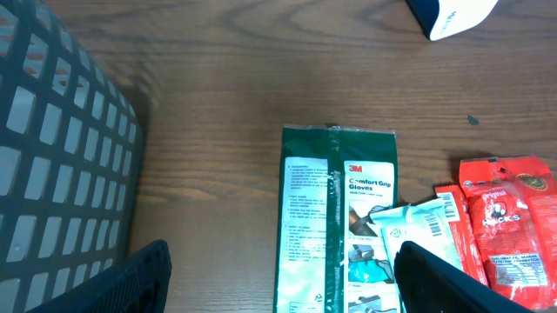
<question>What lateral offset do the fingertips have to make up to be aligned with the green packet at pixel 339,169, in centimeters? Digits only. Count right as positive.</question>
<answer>7.0</answer>
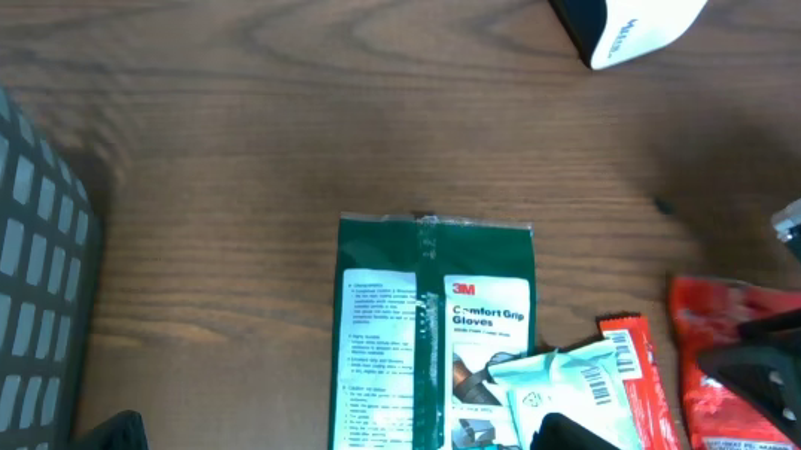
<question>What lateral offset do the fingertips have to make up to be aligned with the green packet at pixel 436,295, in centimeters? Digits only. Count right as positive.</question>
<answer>6.9</answer>
